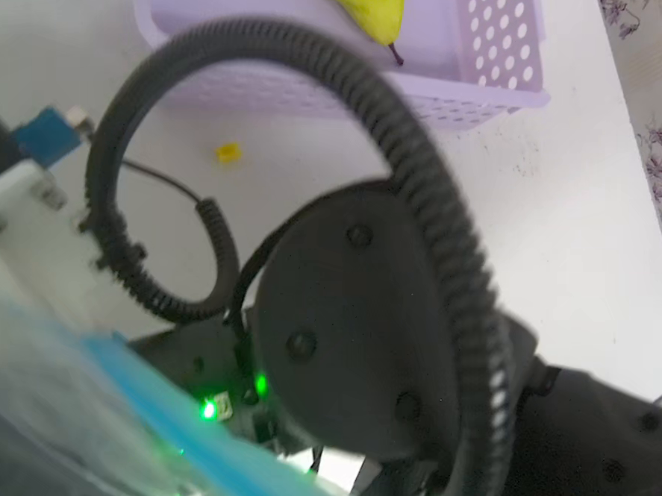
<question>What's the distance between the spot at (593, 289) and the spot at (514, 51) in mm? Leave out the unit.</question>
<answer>216</answer>
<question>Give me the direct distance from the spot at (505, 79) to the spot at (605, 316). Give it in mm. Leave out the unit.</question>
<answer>229</answer>
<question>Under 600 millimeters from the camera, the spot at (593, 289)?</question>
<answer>Yes</answer>
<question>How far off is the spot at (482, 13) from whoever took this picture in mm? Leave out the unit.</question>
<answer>386</answer>
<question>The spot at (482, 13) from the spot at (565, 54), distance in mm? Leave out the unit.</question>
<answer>131</answer>
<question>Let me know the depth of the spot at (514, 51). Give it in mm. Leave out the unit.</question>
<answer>356</answer>
